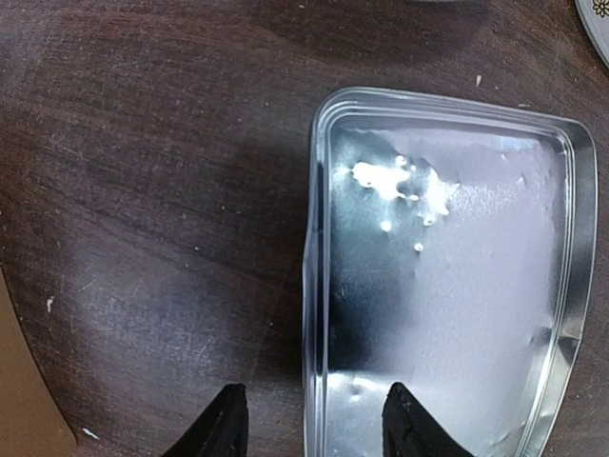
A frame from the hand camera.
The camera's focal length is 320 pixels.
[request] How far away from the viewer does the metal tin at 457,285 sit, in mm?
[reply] Close to 111 millimetres.
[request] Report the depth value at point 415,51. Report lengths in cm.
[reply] I'd estimate 10.2 centimetres.
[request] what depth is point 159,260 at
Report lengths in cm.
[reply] Around 10.4 centimetres.
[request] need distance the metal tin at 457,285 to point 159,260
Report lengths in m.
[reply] I get 0.108 metres.
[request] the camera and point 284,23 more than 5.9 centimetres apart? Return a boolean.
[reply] true
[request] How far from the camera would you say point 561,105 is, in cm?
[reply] About 10.7 centimetres from the camera.
